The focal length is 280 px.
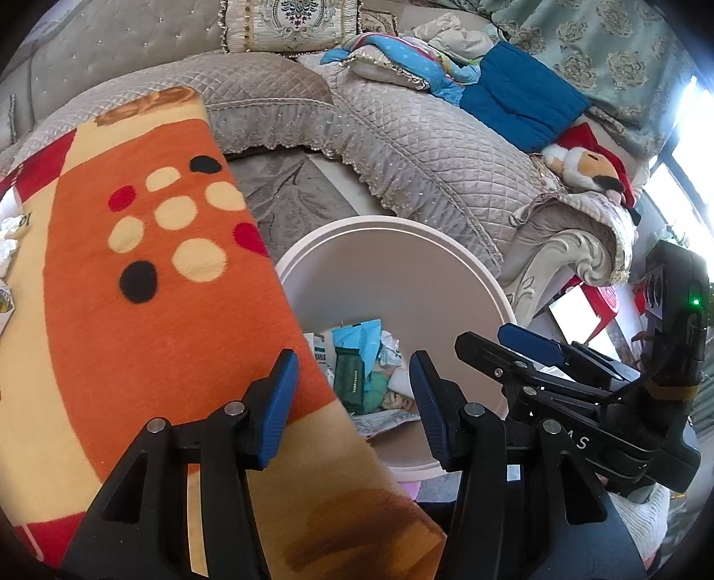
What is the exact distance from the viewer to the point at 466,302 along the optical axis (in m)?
0.320

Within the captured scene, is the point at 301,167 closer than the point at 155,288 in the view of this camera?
No

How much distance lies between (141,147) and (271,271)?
0.218 metres

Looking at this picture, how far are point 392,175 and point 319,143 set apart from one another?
42.5 centimetres

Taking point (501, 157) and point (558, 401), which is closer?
point (558, 401)

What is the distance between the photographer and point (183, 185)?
0.566ft

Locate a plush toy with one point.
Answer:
[585,167]

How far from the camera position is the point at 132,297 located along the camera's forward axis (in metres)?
0.122

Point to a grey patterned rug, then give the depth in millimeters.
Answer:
[290,196], 893 millimeters

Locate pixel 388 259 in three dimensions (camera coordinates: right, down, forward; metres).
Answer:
(0.043, -0.039, 0.336)

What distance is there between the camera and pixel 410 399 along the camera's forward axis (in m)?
0.399

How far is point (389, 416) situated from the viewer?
369mm

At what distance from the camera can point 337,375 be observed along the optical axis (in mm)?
392

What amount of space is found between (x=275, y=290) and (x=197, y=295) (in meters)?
0.045

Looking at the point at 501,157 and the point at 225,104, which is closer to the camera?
the point at 501,157

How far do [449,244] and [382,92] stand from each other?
0.729m

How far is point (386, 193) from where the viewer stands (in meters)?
0.794

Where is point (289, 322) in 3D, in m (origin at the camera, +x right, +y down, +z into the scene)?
(-0.034, 0.016, 0.145)

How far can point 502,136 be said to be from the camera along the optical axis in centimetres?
68.6
